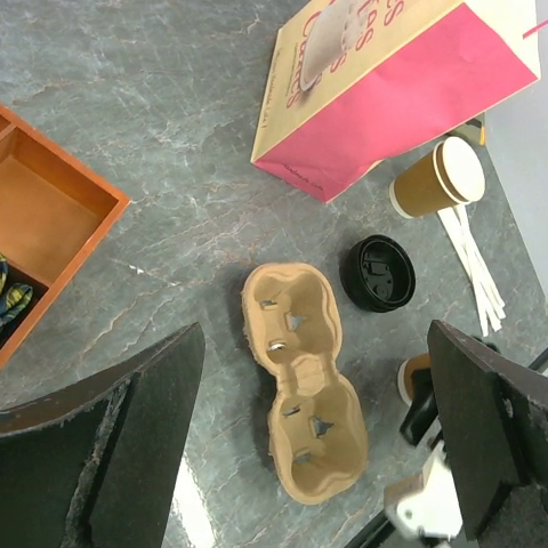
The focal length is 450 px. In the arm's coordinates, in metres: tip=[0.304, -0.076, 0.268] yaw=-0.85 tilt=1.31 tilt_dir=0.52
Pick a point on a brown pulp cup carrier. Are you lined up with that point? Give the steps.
Brown pulp cup carrier: pixel (319, 438)
Where the gripper would land, going straight down: (116, 397)
Gap right in the image ≈ 0.197 m
Gap up in the image ≈ -0.028 m
Image right, in the arm's axes = (cos(yaw), sin(yaw)) = (cos(-0.85), sin(-0.85)) = (0.660, -0.751)
Image up, in the arm's axes = (-sin(yaw), cos(yaw)) = (0.751, 0.660)
Move = gap right * image right + gap up * image up = 0.197 * (0.660, -0.751) + (-0.028) * (0.751, 0.660) = (0.109, -0.166) m
Goal = tip + move = (0.304, -0.076) + (0.109, -0.166) = (0.413, -0.242) m
Distance to move = sqrt(0.109^2 + (-0.166)^2) = 0.199 m
Lined up (within 0.02 m)? 0.199 >= 0.02, so no
